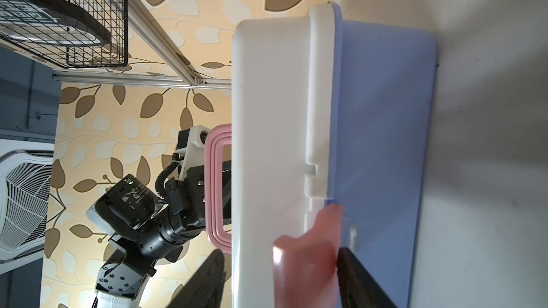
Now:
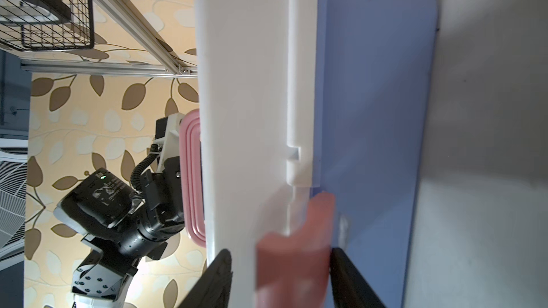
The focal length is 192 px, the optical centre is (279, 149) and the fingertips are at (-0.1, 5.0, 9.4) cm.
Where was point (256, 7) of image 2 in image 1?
[284, 49]
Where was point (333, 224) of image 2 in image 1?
[342, 231]
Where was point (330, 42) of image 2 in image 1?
[344, 78]
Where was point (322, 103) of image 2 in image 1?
[336, 128]
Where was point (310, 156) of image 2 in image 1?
[326, 172]
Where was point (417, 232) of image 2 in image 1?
[420, 242]
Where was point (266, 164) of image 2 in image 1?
[287, 178]
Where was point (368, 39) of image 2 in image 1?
[377, 75]
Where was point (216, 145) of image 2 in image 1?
[246, 162]
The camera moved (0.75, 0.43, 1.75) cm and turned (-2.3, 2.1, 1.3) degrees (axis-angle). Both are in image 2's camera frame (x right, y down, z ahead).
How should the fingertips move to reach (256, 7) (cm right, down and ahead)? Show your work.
Same point in image 1: (284, 49)
Lens distortion: small
Without the rotation = (284, 49) rotated by (2.3, -2.1, -1.3) degrees = (275, 39)
Shift in y = 39 - 7 = 32 px
Pixels from centre = 39 - 149 = -110 px
Depth = (focal length * move down - pixels from centre * move ahead) / shift = (192 * 0.43 - (-110) * 1.75) / 32 = (82.56 - (-192.5)) / 32 = 275.06 / 32 = 8.6 cm
Right of the camera ≈ -1.1 cm
Down from the camera ≈ -6.0 cm
Offset = (right, down, depth) - fingertips = (-1.1, -6.0, 8.6) - (-0.1, 5.0, 9.4) = (-1.0, -11.0, -0.8) cm
Between the fingers? no
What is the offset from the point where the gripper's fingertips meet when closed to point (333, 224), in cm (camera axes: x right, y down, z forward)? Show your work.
Same point in image 1: (342, 231)
Lens distortion: small
Without the rotation = (342, 231) rotated by (2.3, -2.1, -1.3) degrees = (335, 220)
Shift in y = 220 - 224 = -4 px, too small to triangulate
Depth by eye ≈ 9.2 cm
Right of the camera ≈ 2.6 cm
Down from the camera ≈ 3.4 cm
Offset = (right, down, depth) - fingertips = (2.6, 3.4, 9.2) - (-0.1, 5.0, 9.4) = (2.7, -1.6, -0.2) cm
Between the fingers? maybe
